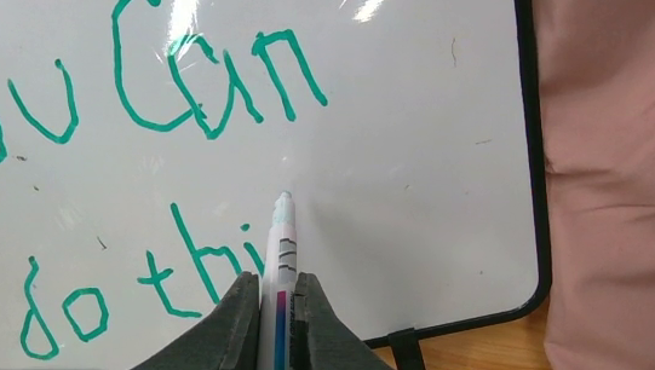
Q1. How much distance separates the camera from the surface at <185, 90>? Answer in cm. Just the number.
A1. 20.2

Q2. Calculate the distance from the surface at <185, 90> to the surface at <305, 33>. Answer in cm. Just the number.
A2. 5.1

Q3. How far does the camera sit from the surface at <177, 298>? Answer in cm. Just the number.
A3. 23.5

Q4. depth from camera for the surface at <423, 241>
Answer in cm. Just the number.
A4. 22.7

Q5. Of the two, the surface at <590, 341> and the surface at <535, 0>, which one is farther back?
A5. surface at <590, 341>

